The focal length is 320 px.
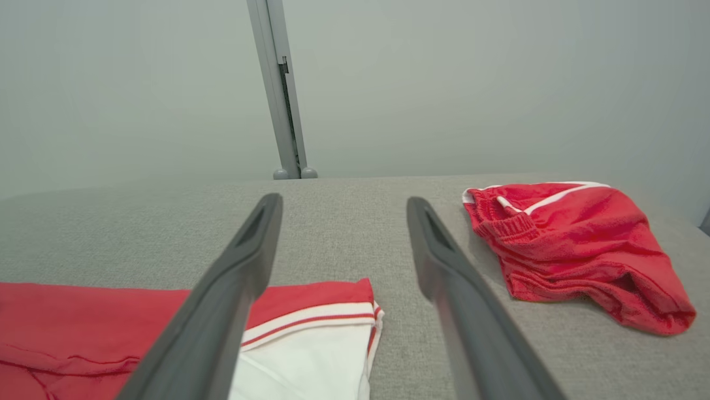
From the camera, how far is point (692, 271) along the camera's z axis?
28.9 centimetres

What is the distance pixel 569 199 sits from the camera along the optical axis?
313mm

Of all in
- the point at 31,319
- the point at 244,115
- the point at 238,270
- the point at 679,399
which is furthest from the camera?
the point at 244,115

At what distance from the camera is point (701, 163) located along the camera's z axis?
0.71m

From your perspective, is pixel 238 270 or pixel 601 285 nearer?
pixel 238 270

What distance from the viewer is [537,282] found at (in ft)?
0.85

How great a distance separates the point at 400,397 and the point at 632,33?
76.2cm

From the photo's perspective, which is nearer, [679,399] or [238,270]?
[238,270]

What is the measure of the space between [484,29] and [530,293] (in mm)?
537

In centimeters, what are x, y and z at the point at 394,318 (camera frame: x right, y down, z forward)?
(3.1, 9.3, 25.5)

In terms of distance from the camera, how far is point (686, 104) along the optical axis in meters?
0.65

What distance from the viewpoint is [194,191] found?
48.4 centimetres

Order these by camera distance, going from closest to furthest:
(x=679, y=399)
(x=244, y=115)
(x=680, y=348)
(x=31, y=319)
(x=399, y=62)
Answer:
1. (x=679, y=399)
2. (x=680, y=348)
3. (x=31, y=319)
4. (x=399, y=62)
5. (x=244, y=115)

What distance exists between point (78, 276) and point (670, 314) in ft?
1.70

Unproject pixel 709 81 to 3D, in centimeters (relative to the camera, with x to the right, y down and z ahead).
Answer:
(71.2, -23.8, 61.5)

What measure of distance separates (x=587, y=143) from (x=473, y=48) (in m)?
0.34

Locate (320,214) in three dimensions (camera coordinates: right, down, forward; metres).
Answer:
(-0.042, 0.018, 0.387)

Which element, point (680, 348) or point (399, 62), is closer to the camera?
point (680, 348)

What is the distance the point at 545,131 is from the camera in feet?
2.31

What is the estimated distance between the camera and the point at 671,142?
0.69 m

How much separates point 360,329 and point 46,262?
361mm

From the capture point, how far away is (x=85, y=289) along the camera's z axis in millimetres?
288

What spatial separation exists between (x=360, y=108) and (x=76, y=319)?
59.4 cm
